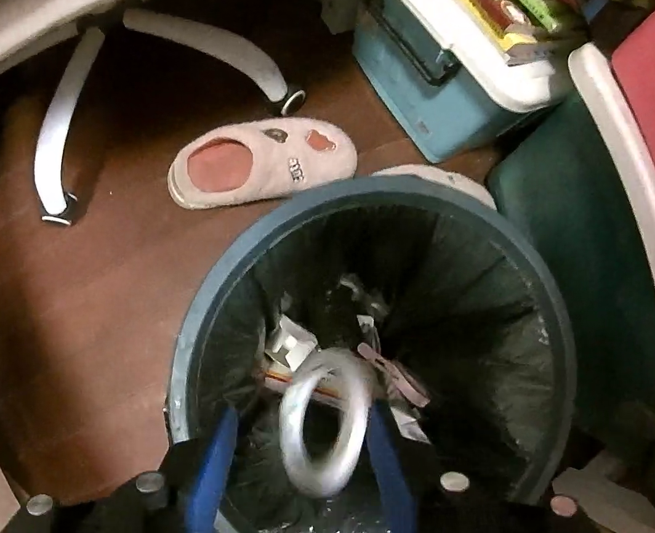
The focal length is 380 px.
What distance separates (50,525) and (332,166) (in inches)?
19.40

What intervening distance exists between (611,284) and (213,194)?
0.510 meters

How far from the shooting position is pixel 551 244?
1.492ft

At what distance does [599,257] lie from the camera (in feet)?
1.200

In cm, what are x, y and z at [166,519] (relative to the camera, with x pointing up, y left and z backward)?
(-5.1, 3.3, -6.0)

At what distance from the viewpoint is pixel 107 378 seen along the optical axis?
44.9 cm

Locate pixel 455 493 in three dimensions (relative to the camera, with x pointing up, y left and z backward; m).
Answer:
(-0.049, -0.029, -0.070)

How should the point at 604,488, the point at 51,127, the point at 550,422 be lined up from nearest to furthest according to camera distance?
the point at 550,422, the point at 51,127, the point at 604,488

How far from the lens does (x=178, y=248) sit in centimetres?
49.3

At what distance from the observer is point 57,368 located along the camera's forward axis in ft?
1.435

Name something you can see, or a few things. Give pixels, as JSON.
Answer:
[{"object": "glossy translucent plastic ring", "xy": [323, 422]}]

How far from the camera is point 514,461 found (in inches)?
9.22

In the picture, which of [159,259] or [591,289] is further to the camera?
[159,259]

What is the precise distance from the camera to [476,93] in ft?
1.247

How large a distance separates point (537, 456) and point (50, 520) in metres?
0.285

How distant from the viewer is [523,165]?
451 mm

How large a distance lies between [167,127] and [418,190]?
1.474 ft

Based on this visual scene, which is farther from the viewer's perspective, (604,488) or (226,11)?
(226,11)
